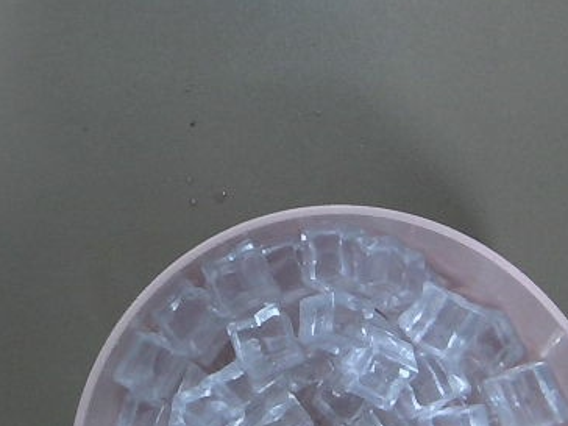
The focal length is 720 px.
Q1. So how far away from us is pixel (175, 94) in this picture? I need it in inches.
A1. Around 14.3 inches.

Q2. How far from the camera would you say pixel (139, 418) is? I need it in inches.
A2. 11.8 inches.

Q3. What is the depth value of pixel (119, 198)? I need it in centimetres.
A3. I'd say 36.2 centimetres.

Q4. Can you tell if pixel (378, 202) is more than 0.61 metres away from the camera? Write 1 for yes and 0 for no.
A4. 0

